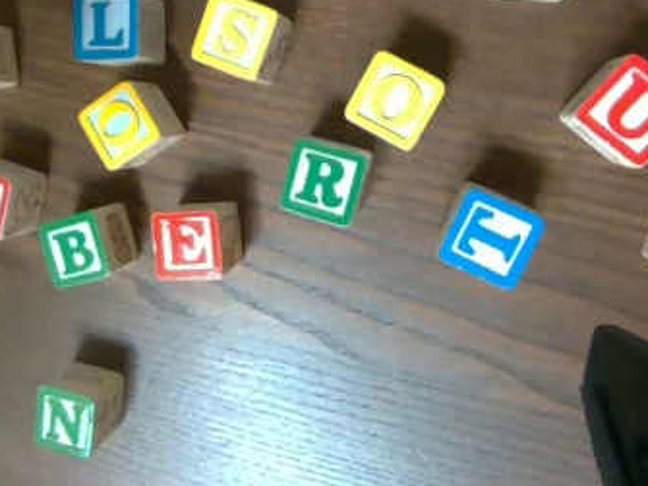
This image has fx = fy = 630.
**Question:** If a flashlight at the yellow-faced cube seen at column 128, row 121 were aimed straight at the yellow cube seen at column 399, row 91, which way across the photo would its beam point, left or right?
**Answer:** right

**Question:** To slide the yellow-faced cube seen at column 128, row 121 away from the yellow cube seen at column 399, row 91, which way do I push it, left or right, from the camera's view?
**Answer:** left

